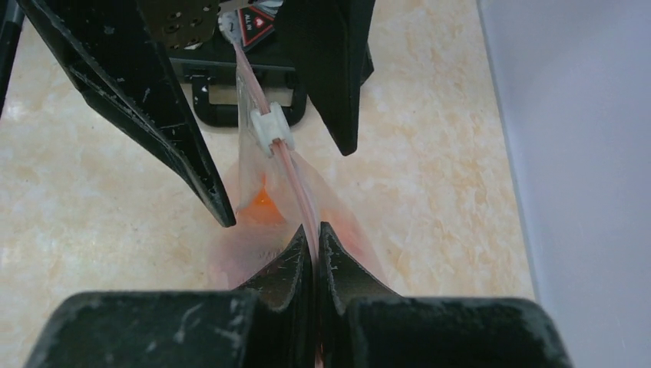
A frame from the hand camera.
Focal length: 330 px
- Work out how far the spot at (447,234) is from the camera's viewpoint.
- 49.5 cm
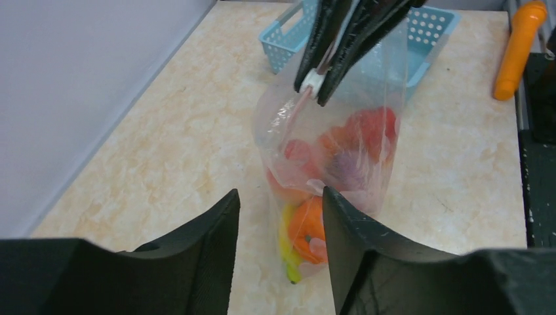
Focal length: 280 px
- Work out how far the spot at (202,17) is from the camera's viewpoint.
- 76.8 cm
